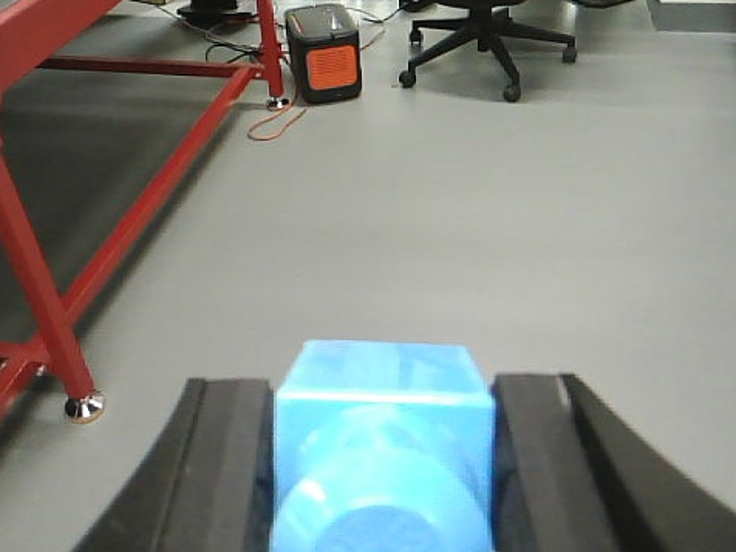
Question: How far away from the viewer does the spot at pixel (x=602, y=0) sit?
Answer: 312.2 cm

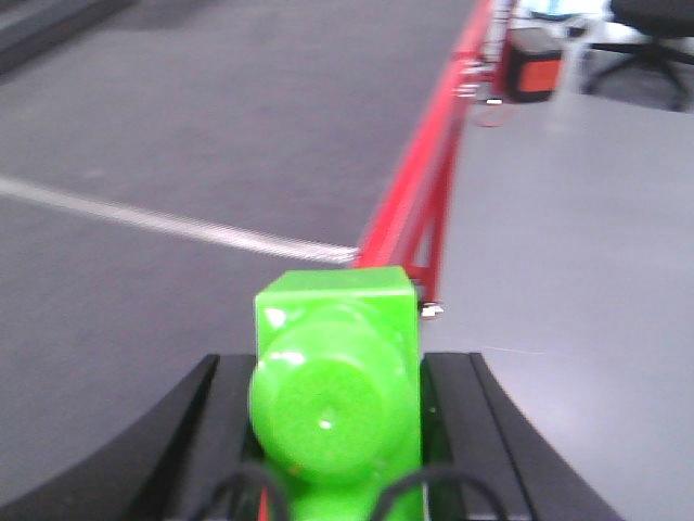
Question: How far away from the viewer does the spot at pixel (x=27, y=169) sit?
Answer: 85.0 cm

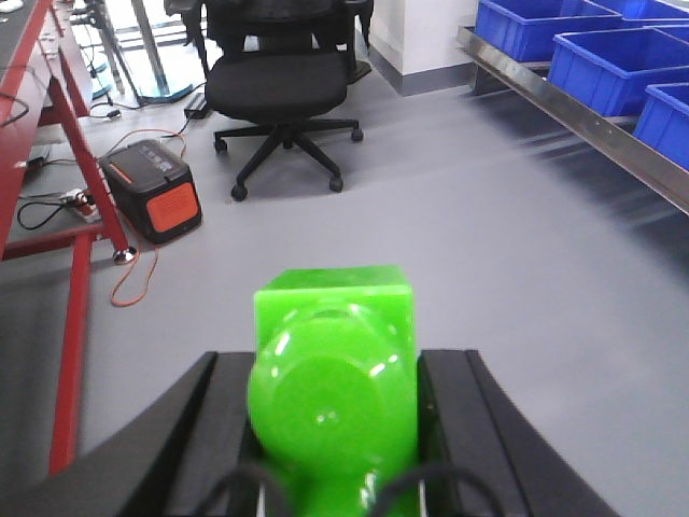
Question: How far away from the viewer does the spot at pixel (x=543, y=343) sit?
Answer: 147.5 cm

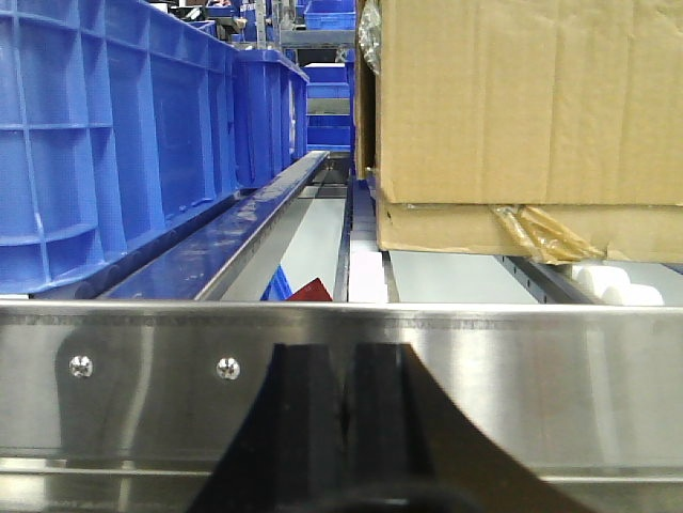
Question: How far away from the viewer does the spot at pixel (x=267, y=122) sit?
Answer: 69.6 cm

